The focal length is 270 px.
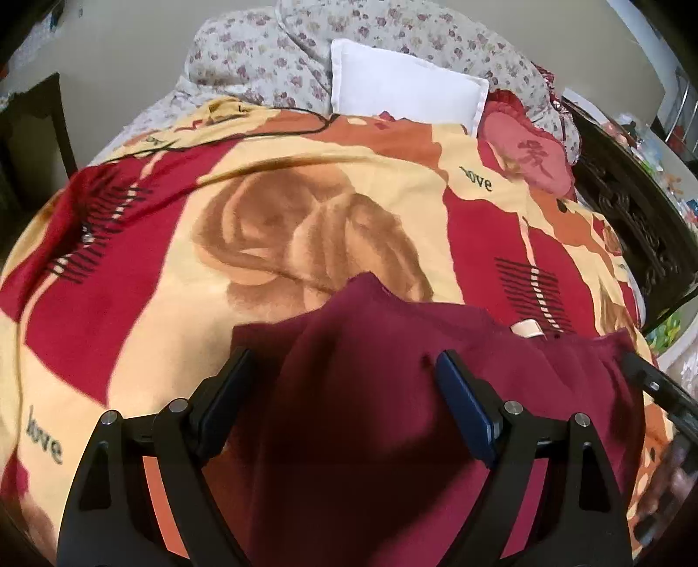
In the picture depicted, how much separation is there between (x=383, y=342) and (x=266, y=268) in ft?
0.311

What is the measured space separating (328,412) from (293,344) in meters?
0.038

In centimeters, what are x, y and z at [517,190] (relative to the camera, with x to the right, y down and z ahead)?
(26.1, -14.4, 32.8)

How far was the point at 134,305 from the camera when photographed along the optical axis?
0.138 m

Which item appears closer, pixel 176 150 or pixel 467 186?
pixel 176 150

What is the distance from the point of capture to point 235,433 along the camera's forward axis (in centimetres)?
10.1

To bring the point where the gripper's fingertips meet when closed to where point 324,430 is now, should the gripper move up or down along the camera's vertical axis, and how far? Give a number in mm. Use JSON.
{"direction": "down", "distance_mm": 25}

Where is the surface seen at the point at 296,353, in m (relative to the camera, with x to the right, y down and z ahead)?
(-0.022, 0.031, 0.118)

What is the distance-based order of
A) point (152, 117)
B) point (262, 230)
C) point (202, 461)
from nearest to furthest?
point (202, 461)
point (262, 230)
point (152, 117)

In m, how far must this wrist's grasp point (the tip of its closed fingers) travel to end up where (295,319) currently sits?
0.031

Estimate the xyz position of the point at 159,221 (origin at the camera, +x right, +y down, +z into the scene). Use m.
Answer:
(-0.153, -0.053, 0.179)

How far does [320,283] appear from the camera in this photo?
17.8cm

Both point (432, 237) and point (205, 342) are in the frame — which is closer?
point (205, 342)

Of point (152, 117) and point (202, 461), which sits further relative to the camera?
point (152, 117)

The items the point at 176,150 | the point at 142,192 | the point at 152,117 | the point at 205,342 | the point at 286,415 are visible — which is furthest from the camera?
the point at 152,117

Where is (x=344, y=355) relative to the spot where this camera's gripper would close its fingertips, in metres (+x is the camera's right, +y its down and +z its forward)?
(0.000, -0.004, -0.014)

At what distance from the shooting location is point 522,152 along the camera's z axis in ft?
1.789

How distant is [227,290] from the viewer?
0.157 meters

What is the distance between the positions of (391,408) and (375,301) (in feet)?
0.170

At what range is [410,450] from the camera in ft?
0.307

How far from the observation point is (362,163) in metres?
0.233

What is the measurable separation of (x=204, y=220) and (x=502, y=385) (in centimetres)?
21.9

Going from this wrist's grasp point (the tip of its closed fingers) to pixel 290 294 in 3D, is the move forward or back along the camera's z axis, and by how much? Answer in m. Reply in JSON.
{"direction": "forward", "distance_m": 0.037}

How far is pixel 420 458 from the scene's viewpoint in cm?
9.2

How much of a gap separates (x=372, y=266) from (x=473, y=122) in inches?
24.00

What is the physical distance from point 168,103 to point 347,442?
2.699ft

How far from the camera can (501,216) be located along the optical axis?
29.9 centimetres
